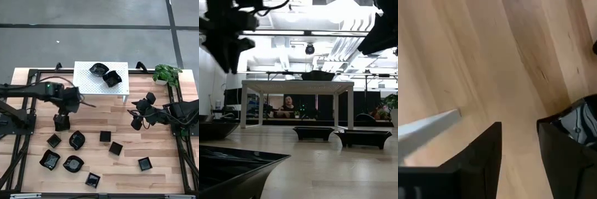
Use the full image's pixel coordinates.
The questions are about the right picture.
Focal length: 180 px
Check whether the wavy-edged plate near 589,130 lies right of the TCP.
yes
How far forward, along the gripper's axis, is the wavy-edged plate near 589,130 from the tips of the jaws? No need to be exact.
9 cm from the fingertips.
